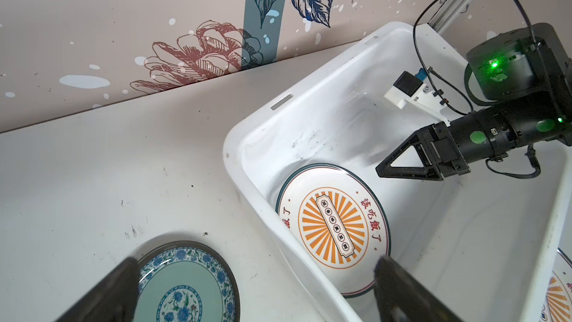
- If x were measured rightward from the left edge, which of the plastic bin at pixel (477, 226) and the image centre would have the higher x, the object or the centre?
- the object
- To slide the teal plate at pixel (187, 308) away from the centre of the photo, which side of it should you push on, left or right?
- right
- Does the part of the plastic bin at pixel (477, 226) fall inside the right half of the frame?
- yes
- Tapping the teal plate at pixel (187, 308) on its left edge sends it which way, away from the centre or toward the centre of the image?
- toward the centre
